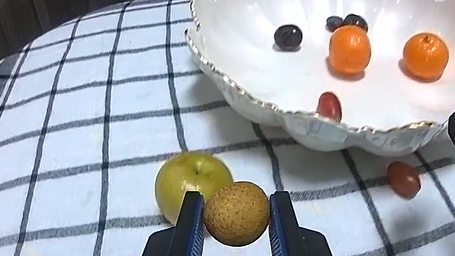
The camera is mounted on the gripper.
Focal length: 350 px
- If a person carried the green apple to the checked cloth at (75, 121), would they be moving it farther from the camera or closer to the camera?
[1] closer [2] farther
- [2]
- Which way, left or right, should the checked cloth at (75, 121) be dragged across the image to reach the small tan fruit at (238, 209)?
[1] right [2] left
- [1]
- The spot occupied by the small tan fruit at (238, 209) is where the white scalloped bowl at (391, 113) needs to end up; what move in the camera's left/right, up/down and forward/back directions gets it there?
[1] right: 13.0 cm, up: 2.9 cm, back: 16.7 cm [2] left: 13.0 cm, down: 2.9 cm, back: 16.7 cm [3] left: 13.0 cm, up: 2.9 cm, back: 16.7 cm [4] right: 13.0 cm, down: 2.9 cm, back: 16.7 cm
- [2]
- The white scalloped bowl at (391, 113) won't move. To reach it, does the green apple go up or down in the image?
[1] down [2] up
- [2]
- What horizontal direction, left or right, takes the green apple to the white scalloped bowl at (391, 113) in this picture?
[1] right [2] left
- [1]
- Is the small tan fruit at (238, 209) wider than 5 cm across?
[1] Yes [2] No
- [2]
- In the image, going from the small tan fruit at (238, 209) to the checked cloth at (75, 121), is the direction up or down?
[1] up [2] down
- [1]
